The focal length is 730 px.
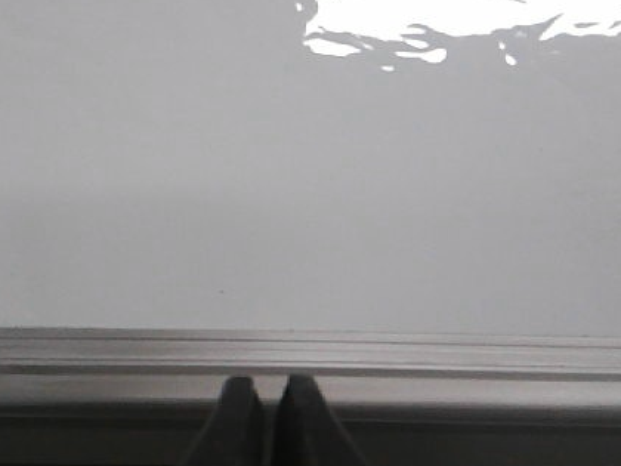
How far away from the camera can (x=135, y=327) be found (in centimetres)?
19.0

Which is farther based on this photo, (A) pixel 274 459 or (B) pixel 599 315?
(B) pixel 599 315

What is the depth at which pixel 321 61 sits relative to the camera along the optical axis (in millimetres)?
202

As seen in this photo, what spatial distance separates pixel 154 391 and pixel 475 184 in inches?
3.94

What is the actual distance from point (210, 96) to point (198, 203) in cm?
3.0

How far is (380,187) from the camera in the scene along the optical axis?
0.648ft

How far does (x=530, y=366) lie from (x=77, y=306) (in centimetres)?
11.8

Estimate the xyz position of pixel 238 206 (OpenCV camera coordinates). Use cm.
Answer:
(-1.9, -0.7, 19.6)

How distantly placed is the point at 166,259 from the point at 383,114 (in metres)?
0.071

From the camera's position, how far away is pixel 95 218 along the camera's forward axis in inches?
7.67

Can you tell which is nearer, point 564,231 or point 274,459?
point 274,459

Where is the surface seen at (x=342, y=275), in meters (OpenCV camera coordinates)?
(0.008, 0.011, 0.194)

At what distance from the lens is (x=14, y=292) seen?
191 millimetres

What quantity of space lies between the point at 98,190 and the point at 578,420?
13.7 cm

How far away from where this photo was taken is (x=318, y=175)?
198 millimetres

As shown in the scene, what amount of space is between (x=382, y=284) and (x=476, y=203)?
0.033m

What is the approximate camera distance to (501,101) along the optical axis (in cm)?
20.2

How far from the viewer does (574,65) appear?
8.01 inches

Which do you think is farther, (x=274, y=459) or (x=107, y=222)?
(x=107, y=222)

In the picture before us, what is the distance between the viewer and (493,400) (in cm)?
18.5

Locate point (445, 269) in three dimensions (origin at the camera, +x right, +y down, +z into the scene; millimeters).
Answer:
(36, 10, 195)
